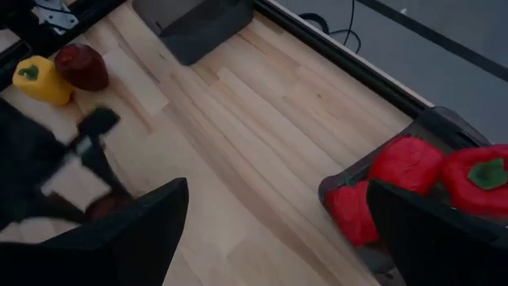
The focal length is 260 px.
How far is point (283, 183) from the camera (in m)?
0.381
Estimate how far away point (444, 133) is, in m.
0.314
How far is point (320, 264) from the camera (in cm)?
33.5
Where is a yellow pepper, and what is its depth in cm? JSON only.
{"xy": [37, 79], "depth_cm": 44.2}
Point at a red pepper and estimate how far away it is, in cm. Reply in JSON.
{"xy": [406, 165], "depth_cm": 29.6}
